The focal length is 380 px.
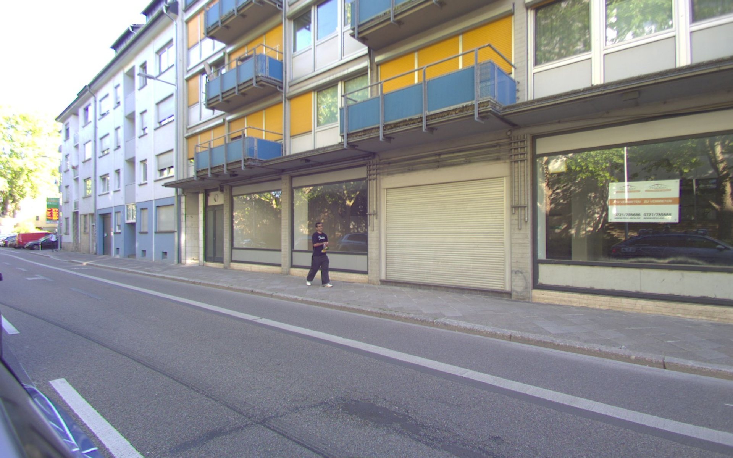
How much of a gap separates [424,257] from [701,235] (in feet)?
48.9

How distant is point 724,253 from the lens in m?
16.0

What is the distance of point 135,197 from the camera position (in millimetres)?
23059

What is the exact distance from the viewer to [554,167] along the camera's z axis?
9286 millimetres

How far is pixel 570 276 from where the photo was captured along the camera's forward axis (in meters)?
7.39

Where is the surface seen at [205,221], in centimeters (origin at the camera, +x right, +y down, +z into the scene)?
(-702, -28, 1718)

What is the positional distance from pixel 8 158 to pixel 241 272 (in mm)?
86299

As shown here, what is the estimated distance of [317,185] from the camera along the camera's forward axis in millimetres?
12220

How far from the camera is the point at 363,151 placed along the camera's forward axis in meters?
10.3

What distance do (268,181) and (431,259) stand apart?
24.0ft

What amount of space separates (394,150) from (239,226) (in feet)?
28.7

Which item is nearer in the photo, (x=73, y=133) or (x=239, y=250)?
(x=239, y=250)

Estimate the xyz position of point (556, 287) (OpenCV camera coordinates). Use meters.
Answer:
(3.86, 1.15, 7.54)

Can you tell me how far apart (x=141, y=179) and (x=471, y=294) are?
844 inches

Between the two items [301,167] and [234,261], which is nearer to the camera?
[301,167]

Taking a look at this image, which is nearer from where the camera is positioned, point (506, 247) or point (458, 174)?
point (506, 247)

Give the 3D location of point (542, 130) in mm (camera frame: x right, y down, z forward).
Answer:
(3654, -1904, 7653)

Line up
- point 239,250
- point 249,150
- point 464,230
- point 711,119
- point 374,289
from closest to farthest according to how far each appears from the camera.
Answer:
point 711,119
point 464,230
point 374,289
point 249,150
point 239,250

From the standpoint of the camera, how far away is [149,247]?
2160 centimetres

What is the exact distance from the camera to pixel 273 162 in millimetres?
12153

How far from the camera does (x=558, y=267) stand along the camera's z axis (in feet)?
24.7

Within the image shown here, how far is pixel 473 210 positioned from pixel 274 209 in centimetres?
1095

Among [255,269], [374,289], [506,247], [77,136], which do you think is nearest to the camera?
[506,247]
